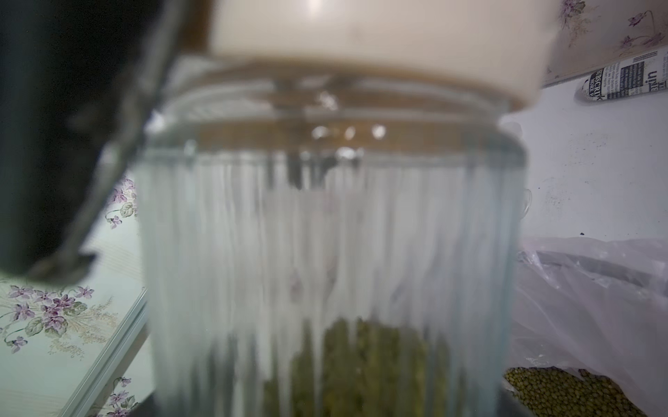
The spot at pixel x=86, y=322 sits 410 millimeters from the camera.
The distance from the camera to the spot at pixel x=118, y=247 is 439 millimeters.
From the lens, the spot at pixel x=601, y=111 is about 413 millimeters away.
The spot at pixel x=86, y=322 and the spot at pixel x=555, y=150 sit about 894 millimeters from each other.
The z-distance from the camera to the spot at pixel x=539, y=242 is 146 millimeters.
